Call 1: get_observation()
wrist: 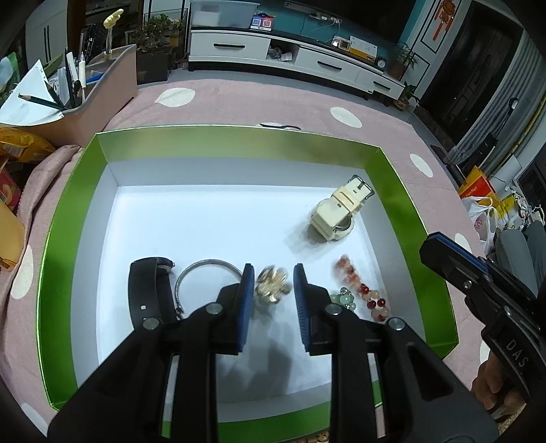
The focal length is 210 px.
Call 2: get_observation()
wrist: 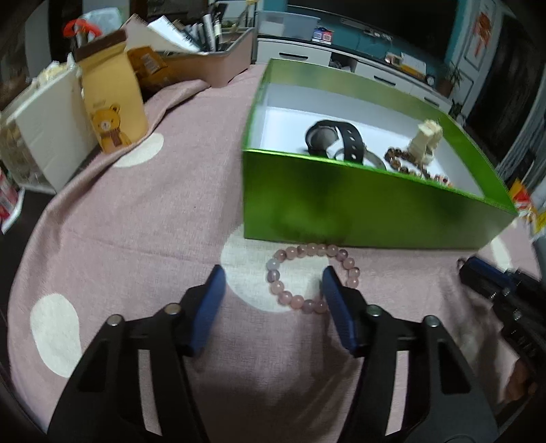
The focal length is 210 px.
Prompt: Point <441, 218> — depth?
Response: 4.3 in

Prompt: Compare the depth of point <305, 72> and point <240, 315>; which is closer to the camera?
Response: point <240, 315>

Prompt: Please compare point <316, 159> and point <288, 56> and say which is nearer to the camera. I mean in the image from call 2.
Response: point <316, 159>

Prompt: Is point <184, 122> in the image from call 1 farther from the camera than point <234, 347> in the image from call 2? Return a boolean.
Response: true

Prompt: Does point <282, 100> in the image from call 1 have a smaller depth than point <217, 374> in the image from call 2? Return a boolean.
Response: false

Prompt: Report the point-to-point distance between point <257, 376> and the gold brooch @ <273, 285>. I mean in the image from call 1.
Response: 3.2 in

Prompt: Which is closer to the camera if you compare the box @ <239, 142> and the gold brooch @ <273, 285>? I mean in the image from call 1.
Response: the gold brooch

